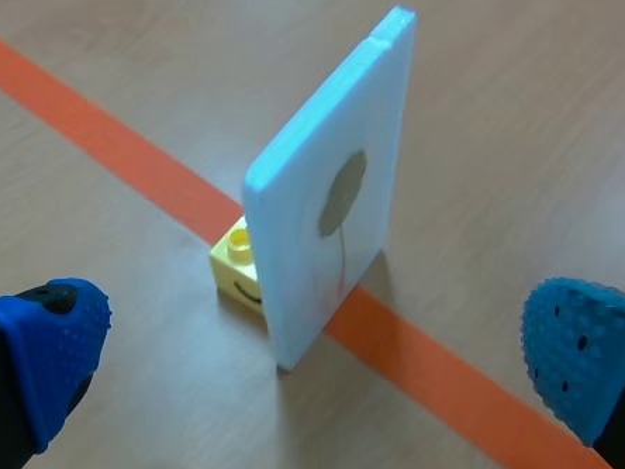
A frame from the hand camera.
The surface at (228, 430) is less than 20 cm from camera, true? (yes/no)
yes
How far is the surface at (624, 169) away from the surface at (228, 430)?
approximately 16.3 cm
depth of the surface at (549, 235)
approximately 18.6 cm
Is the surface at (624, 169) nearer than 40 cm to the camera or not? (yes/no)
yes
How far from the camera would you say the surface at (446, 83) is?
approximately 22.6 cm
Which has the larger distance to the camera, the surface at (438, 352) or the surface at (296, 13)?
the surface at (296, 13)
Based on this photo, what's the distance between the surface at (446, 83) and the surface at (234, 251)?
approximately 12.0 cm
How far from the camera would you say the surface at (234, 251) is?
approximately 15.8 cm
